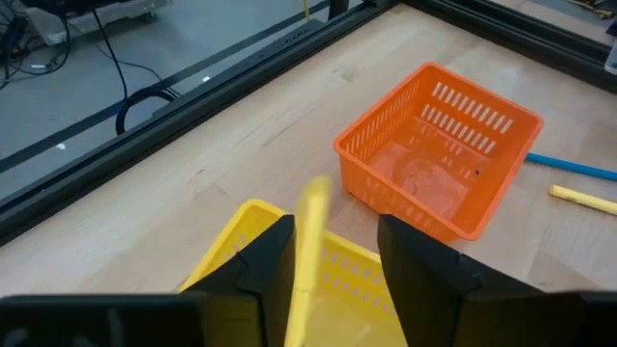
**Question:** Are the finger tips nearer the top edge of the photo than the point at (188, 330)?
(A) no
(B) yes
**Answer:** (B) yes

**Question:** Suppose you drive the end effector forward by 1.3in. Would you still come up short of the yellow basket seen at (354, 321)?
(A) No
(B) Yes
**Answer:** (B) Yes

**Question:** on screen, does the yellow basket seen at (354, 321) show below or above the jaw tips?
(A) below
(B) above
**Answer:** (A) below

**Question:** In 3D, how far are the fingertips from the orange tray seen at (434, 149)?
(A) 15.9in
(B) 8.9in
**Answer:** (B) 8.9in

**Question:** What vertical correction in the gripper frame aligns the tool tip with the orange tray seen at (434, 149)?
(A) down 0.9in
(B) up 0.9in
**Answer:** (A) down 0.9in

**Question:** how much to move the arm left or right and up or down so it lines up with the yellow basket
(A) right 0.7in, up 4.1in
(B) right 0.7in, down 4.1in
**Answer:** (B) right 0.7in, down 4.1in

